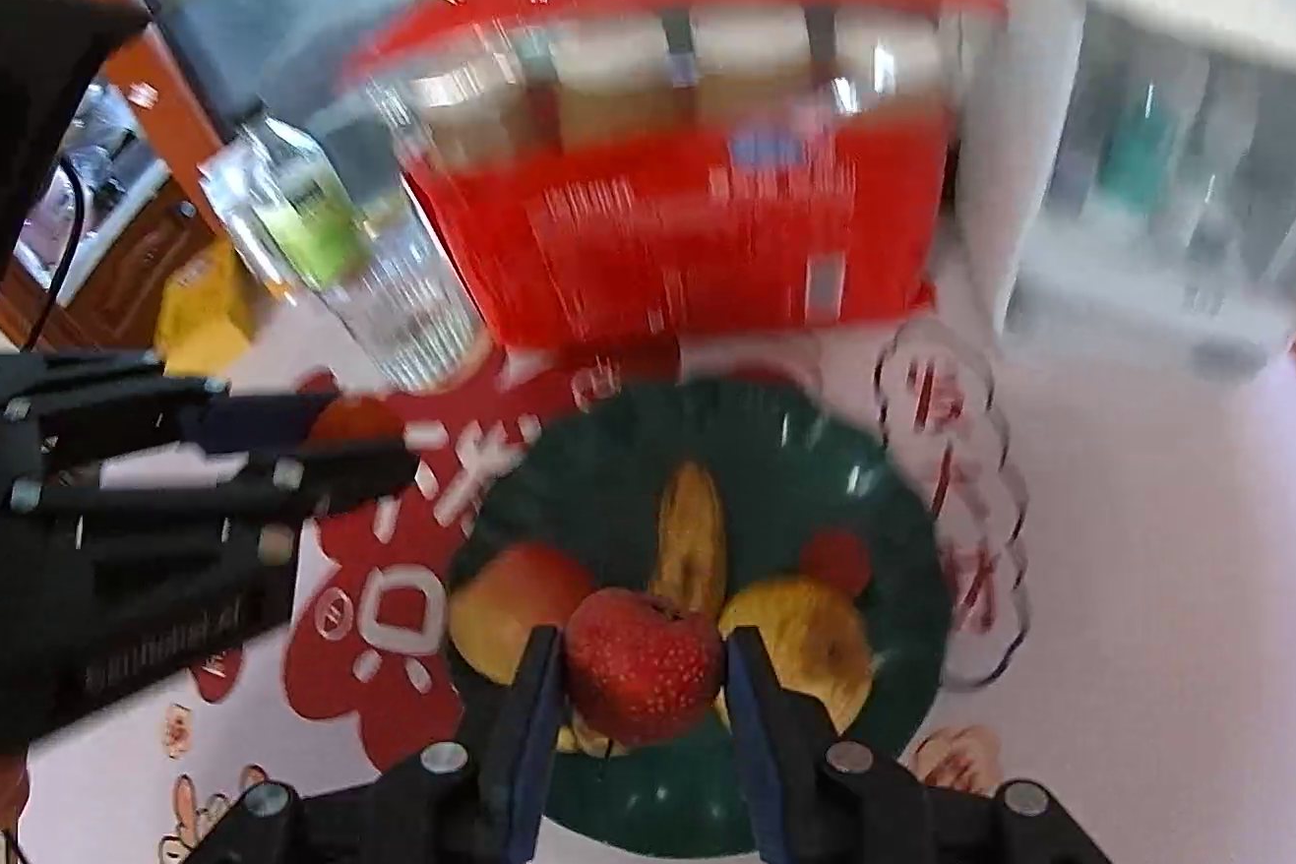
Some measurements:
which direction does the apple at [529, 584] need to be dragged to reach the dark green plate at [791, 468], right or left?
right
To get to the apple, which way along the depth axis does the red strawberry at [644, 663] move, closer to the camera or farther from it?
farther
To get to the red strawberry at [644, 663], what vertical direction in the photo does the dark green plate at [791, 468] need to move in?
down
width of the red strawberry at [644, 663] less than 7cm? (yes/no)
yes
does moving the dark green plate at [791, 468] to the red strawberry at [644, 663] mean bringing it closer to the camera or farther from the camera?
closer
